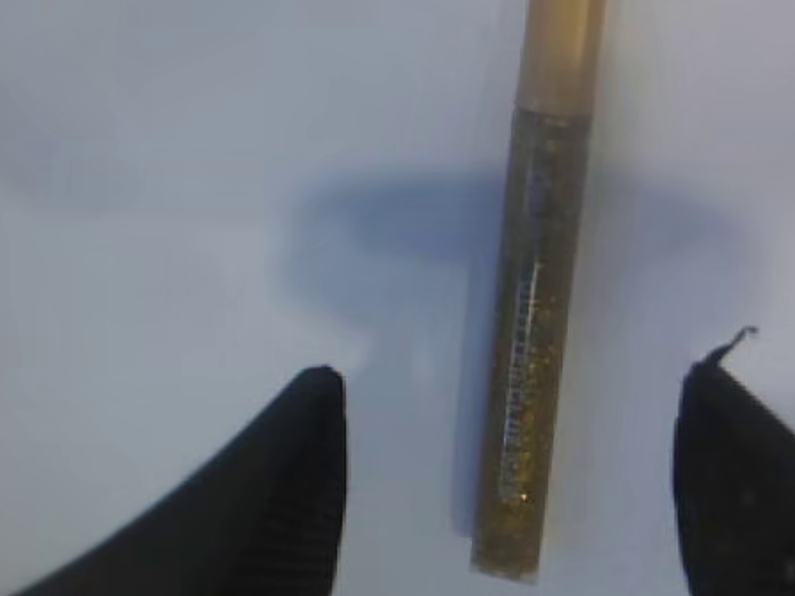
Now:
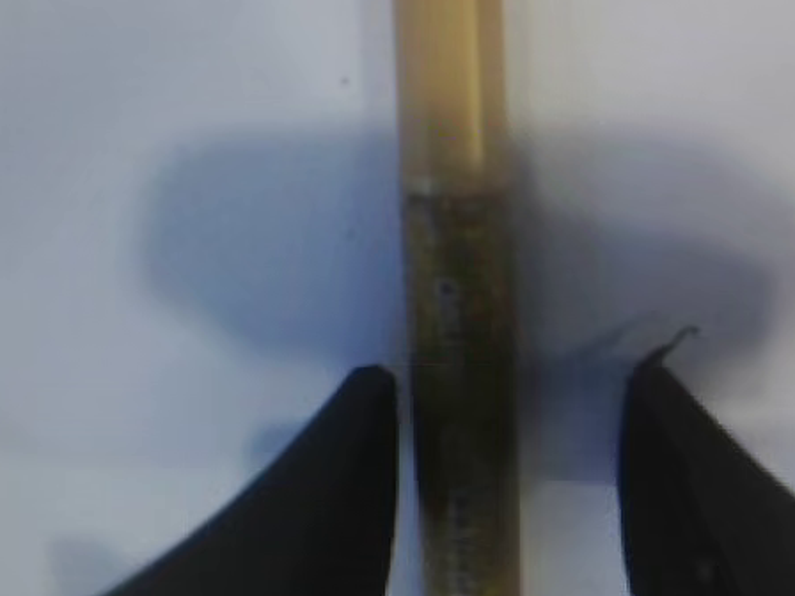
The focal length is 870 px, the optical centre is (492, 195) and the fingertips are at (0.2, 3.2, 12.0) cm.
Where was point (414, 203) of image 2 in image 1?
[524, 115]
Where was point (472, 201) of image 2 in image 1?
[566, 119]
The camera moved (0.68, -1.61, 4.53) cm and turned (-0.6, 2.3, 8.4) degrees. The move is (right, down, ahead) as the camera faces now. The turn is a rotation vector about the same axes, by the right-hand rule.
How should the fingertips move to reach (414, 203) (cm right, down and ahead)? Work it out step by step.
Same point in image 1: (524, 115)
Lens distortion: small
Corrected for the turn = (524, 115) rotated by (0.6, -2.3, -8.4) degrees = (476, 105)
Shift in y = 105 − 203 = -98 px
Pixels from centre = 105 − 195 = -90 px
Depth = (focal length × move down − pixels from centre × move ahead) / shift = (870 × (-1.61) − (-90) × 4.53) / (-98) = (-1400.7 − (-407.7)) / (-98) = -993 / (-98) = 10.1 cm
Right of the camera = (x − centre x) × depth / focal length = (414 − 492) × 10.1 / 870 = -0.9 cm
Down from the camera = (y − centre y) × depth / focal length = (203 − 195) × 10.1 / 870 = 0.1 cm
From the fingertips = (right, down, depth) − fingertips = (-0.9, 0.1, 10.1) − (0.2, 3.2, 12.0) = (-1.1, -3.1, -1.9) cm
Between the fingers? no
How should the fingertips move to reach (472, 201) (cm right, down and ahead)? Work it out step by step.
Same point in image 1: (566, 119)
Lens distortion: small
Corrected for the turn = (566, 119) rotated by (0.6, -2.3, -8.4) degrees = (519, 103)
Shift in y = 103 − 201 = -98 px
Pixels from centre = 103 − 195 = -92 px
Depth = (focal length × move down − pixels from centre × move ahead) / shift = (870 × (-1.61) − (-92) × 4.53) / (-98) = (-1400.7 − (-416.76)) / (-98) = -983.94 / (-98) = 10.0 cm
Right of the camera = (x − centre x) × depth / focal length = (472 − 492) × 10.0 / 870 = -0.2 cm
Down from the camera = (y − centre y) × depth / focal length = (201 − 195) × 10.0 / 870 = 0.1 cm
From the fingertips = (right, down, depth) − fingertips = (-0.2, 0.1, 10.0) − (0.2, 3.2, 12.0) = (-0.4, -3.1, -2.0) cm
Between the fingers? no
